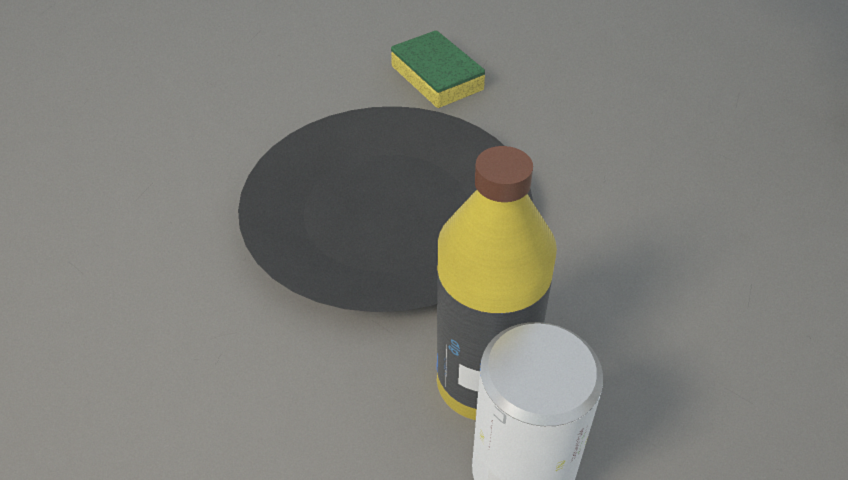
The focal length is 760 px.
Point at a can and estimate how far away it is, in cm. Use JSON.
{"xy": [535, 404], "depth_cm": 39.5}
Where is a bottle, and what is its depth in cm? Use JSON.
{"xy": [489, 271], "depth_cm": 41.9}
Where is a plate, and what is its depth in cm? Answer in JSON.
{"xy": [361, 205], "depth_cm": 66.5}
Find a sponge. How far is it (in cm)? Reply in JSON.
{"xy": [437, 68], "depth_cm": 76.8}
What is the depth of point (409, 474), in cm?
49.9
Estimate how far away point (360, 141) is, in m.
0.715
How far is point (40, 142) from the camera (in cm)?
73.3
